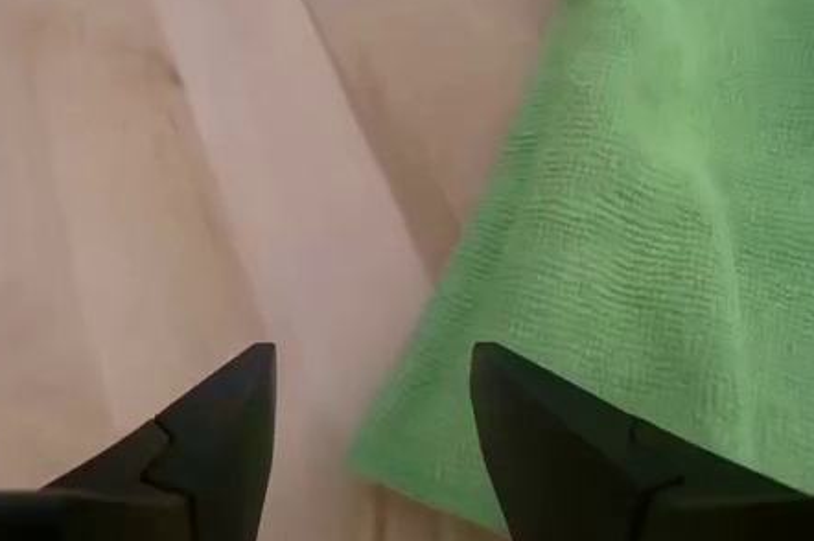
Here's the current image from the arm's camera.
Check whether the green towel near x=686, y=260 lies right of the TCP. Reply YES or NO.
YES
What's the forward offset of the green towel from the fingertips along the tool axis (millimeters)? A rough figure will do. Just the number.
34
